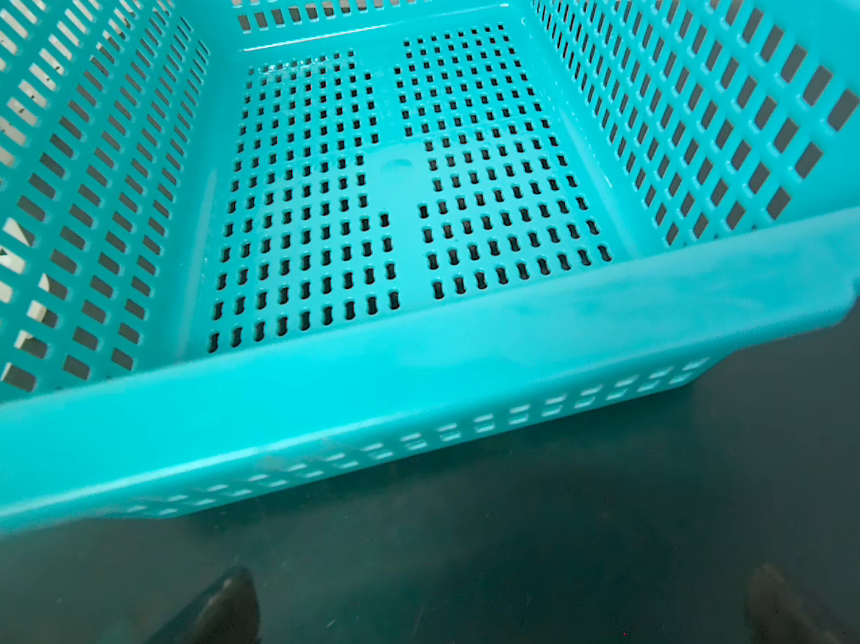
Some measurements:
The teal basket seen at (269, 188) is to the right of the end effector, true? No
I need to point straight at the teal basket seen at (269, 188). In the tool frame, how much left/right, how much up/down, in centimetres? Left by 11.5 cm and up by 2.6 cm
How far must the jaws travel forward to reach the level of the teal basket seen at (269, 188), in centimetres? About 19.2 cm
